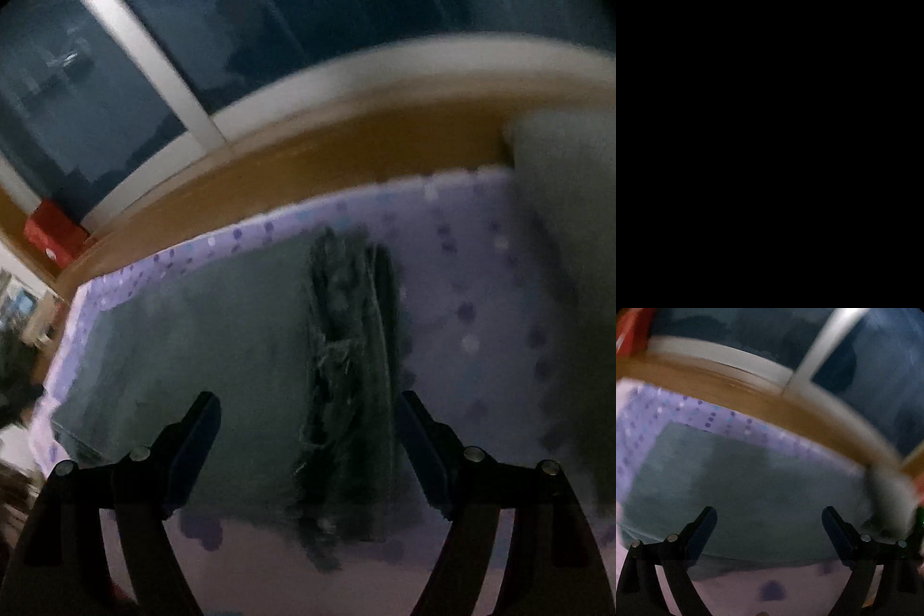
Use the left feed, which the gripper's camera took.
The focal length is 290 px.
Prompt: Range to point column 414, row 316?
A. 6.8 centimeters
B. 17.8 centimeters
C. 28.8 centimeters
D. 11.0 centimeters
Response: B. 17.8 centimeters

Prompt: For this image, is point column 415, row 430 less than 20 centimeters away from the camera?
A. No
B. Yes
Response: B. Yes

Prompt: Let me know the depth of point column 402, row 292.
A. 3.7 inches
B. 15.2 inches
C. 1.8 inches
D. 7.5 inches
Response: D. 7.5 inches

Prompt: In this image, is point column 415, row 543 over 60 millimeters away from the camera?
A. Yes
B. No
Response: A. Yes

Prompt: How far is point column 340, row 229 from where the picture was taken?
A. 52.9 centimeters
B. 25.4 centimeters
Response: B. 25.4 centimeters

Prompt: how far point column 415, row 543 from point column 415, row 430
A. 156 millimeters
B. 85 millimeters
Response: B. 85 millimeters

